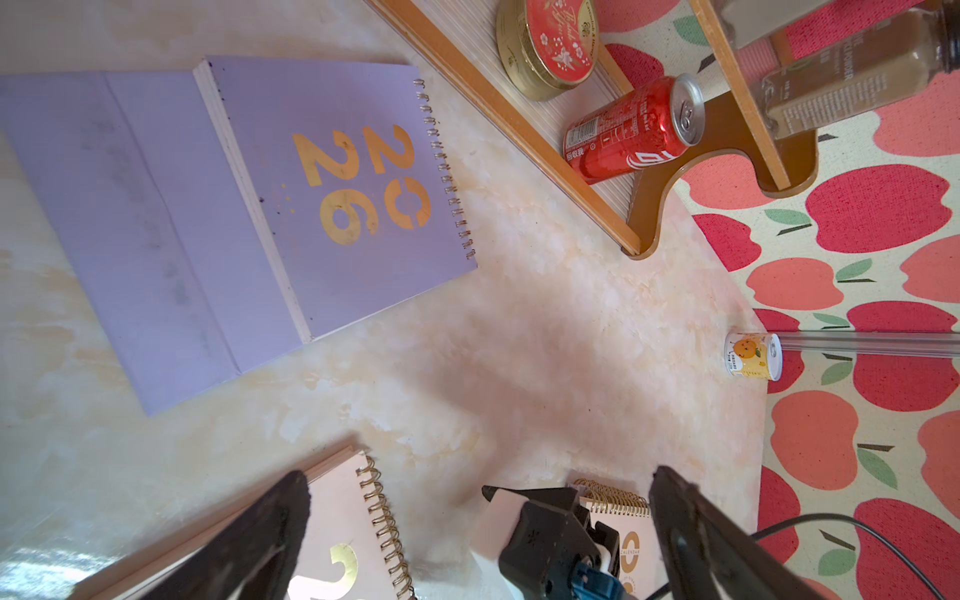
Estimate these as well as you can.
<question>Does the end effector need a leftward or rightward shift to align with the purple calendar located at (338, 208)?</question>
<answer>left</answer>
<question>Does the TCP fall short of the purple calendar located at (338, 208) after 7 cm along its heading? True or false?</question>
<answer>True</answer>
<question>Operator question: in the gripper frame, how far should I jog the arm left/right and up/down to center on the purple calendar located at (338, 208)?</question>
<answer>8.6 cm to the left, then 3.8 cm up</answer>
